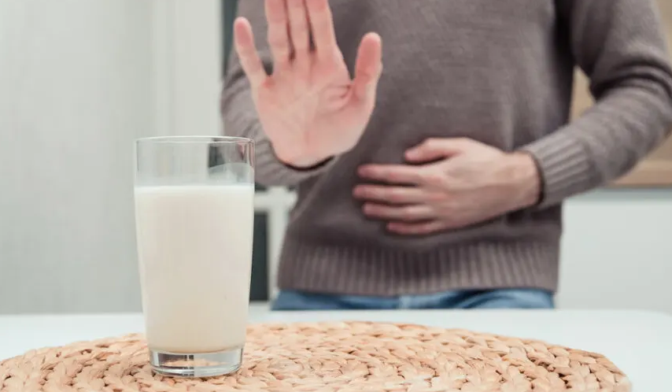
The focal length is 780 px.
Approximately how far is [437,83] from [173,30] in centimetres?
126

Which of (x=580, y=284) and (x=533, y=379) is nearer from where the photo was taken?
(x=533, y=379)

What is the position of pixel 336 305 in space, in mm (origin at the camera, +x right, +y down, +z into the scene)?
(0, 154, 1089)

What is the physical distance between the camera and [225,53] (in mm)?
2157

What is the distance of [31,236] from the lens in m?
1.18

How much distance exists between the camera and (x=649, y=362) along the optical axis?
1.88ft

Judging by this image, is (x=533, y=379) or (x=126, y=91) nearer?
(x=533, y=379)

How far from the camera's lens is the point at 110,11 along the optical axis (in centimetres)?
168

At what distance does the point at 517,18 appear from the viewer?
1.07 metres

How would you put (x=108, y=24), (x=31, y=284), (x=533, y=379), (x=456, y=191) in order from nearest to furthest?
(x=533, y=379), (x=456, y=191), (x=31, y=284), (x=108, y=24)

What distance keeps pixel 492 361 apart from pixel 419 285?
0.53 m

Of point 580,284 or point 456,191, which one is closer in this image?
point 456,191

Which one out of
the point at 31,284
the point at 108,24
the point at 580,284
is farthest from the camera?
the point at 580,284

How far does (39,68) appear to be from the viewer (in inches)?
48.1

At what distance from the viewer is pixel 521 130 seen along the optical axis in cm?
110

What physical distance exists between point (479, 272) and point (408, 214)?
4.9 inches

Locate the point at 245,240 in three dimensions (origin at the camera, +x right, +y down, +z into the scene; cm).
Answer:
(-6, 3, 51)

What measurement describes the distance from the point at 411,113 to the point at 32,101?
23.0 inches

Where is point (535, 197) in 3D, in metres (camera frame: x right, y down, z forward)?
(0.26, 0.00, 1.04)

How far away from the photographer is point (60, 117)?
4.31 ft

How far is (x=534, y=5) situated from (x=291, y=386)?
78 cm

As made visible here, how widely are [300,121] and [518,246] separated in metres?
0.39

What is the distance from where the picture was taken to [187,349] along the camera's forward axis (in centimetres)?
49
